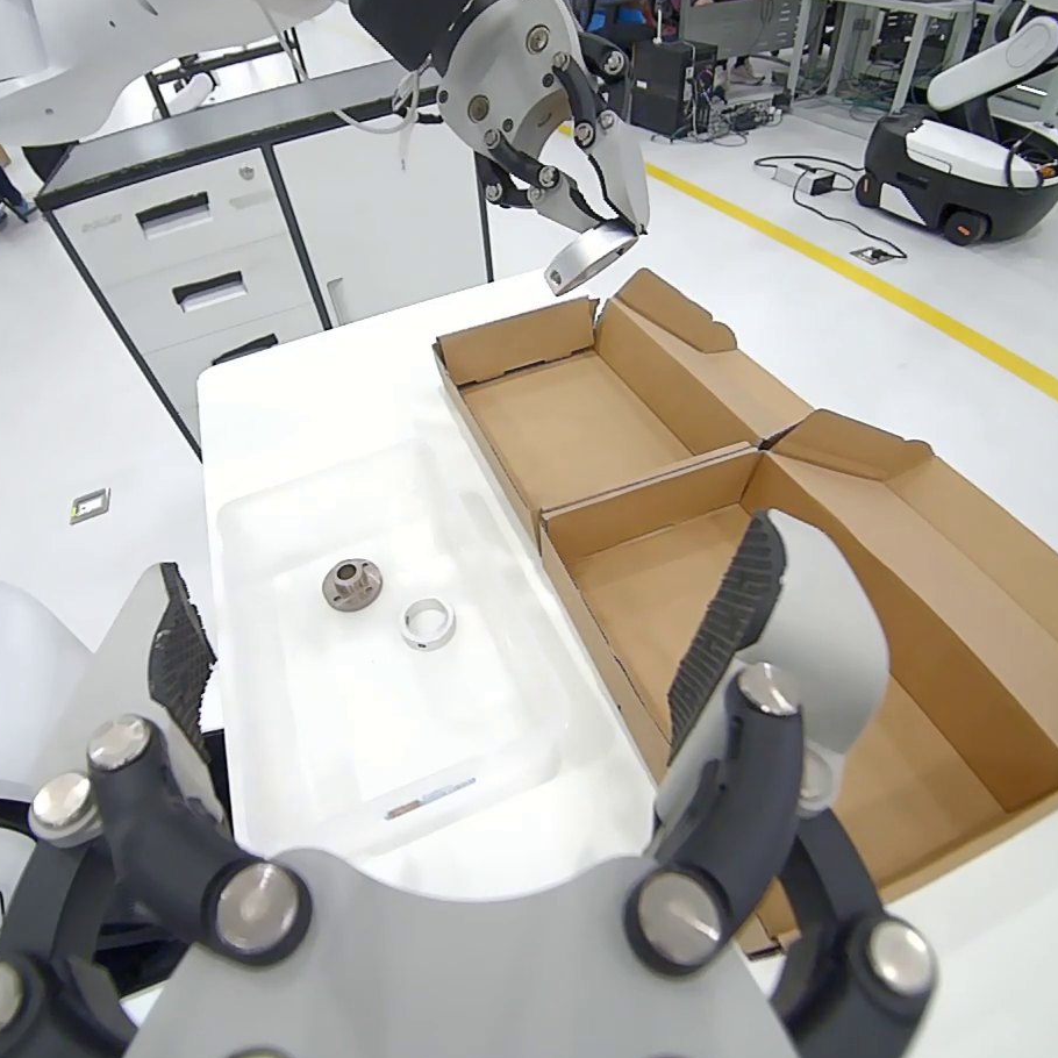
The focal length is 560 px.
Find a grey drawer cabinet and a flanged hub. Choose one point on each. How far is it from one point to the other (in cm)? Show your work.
Grey drawer cabinet: at (213, 251), depth ≈ 99.0 cm
Flanged hub: at (351, 584), depth ≈ 50.6 cm
Gap in the image plane ≈ 64.9 cm
Depth gap = 99.0 - 50.6 = 48.4 cm
Distance = sqrt(gap in the image plane^2 + depth gap^2) = sqrt(64.9^2 + 48.4^2) = 81.0 cm
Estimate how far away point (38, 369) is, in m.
2.30
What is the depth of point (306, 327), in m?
1.14
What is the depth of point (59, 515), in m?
1.67
